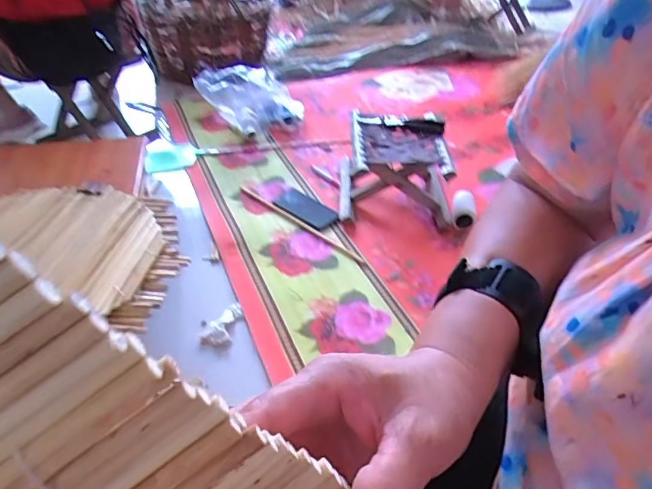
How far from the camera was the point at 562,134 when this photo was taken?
0.961ft

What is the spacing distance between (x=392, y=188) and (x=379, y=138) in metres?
0.118

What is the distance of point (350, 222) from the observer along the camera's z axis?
1.108m

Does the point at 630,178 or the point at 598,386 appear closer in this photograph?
the point at 598,386

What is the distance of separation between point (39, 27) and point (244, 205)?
577 mm

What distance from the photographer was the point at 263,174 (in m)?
1.228

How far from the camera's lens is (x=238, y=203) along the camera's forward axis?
1124 mm

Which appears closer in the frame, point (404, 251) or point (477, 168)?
point (404, 251)

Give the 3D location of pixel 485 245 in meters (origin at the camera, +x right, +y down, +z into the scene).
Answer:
(0.112, 0.001, 0.342)

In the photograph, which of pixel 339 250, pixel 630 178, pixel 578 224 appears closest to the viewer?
pixel 630 178

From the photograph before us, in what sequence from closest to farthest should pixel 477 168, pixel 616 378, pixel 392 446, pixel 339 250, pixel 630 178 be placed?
pixel 392 446
pixel 616 378
pixel 630 178
pixel 339 250
pixel 477 168

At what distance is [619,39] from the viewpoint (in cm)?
23.9

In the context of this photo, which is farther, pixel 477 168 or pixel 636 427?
pixel 477 168

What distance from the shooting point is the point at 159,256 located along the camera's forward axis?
653mm

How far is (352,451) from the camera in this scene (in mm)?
239

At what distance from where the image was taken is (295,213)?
1111 millimetres

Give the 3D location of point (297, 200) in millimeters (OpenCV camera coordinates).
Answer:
(-69, -105, 1139)

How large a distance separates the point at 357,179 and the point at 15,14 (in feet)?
2.731

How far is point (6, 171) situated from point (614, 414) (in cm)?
112.0

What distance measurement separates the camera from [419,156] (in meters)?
1.055

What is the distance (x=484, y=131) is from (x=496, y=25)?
3.411 ft

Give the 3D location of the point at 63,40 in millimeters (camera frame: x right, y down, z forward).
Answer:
(-571, -443, 1001)

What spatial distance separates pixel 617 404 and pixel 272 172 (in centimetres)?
107.9
